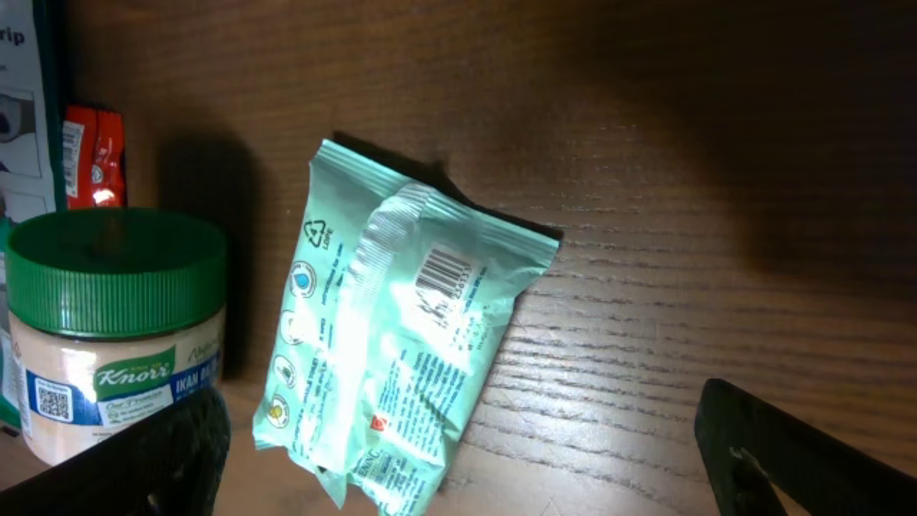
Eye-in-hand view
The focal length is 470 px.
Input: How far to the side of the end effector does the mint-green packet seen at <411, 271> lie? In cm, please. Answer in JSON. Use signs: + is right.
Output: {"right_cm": -1.3}
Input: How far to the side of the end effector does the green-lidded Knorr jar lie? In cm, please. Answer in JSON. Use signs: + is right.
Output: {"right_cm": -10.7}
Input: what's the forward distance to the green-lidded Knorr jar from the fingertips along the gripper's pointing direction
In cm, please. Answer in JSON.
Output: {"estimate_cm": 5.8}
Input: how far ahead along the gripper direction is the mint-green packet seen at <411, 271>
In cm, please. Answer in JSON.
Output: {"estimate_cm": 5.6}
